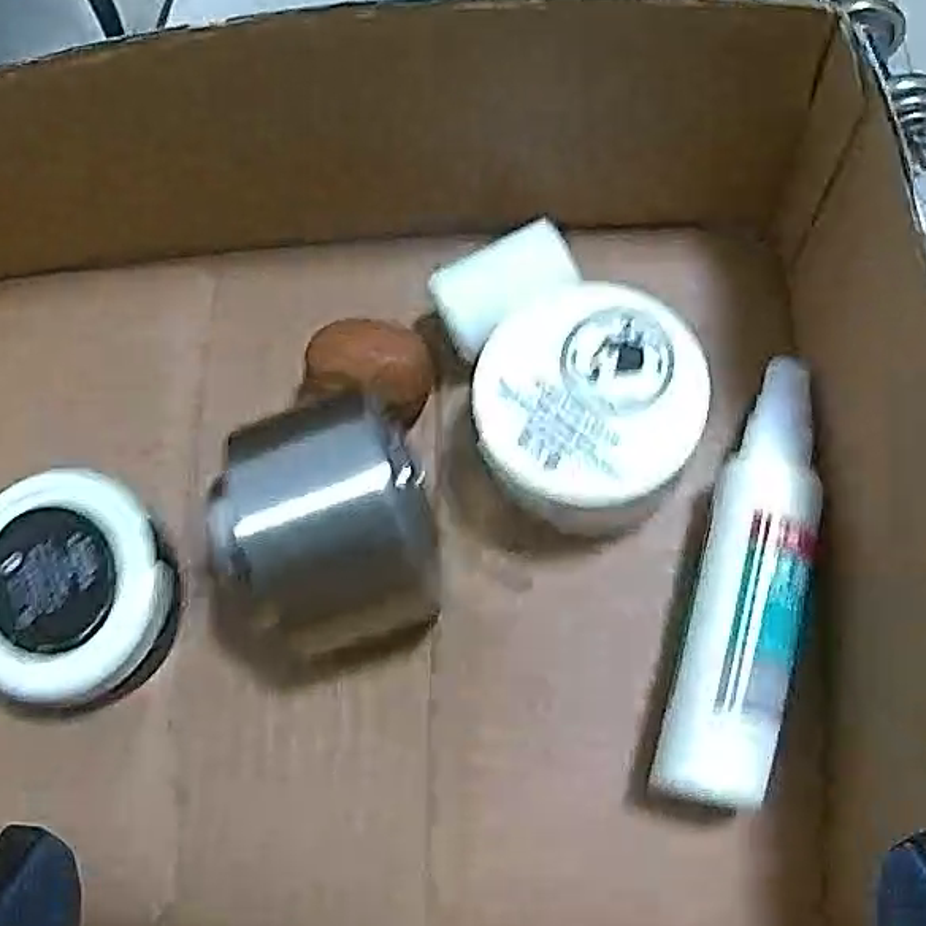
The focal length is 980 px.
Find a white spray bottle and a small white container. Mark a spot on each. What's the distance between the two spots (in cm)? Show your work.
White spray bottle: at (744, 592), depth ≈ 25.2 cm
Small white container: at (508, 273), depth ≈ 27.8 cm
Difference across the image ≈ 11.1 cm
Depth difference = 27.8 - 25.2 = 2.6 cm
Straight-line distance = sqrt(difference across the image^2 + depth difference^2) = sqrt(11.1^2 + 2.6^2) = 11.4 cm
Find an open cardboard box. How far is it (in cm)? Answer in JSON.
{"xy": [322, 114], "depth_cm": 26.2}
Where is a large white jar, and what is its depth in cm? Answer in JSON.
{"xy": [589, 406], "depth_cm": 26.1}
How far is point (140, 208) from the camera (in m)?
0.297
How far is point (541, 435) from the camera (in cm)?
26.0
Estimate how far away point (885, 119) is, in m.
0.205
